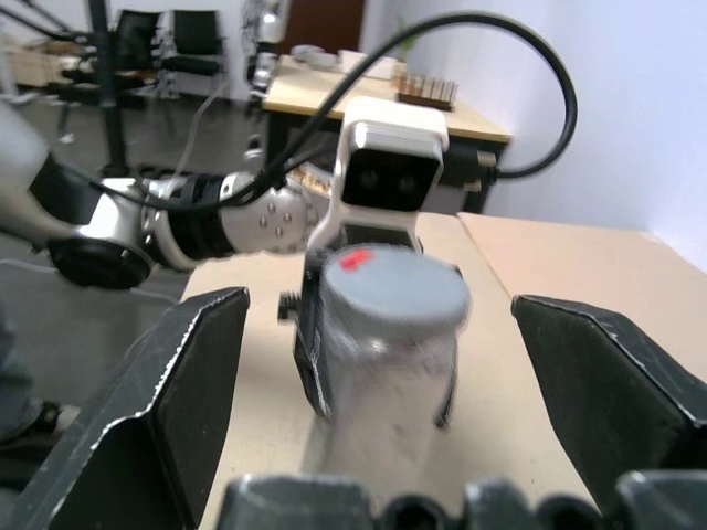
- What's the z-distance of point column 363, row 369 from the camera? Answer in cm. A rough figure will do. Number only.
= 13
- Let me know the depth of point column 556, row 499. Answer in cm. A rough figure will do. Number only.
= 5
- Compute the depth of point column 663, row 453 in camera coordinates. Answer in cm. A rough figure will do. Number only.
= 6
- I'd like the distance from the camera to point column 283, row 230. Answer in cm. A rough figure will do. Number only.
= 29
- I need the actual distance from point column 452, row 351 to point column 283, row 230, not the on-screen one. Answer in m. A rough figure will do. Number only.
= 0.18
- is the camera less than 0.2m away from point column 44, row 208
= no
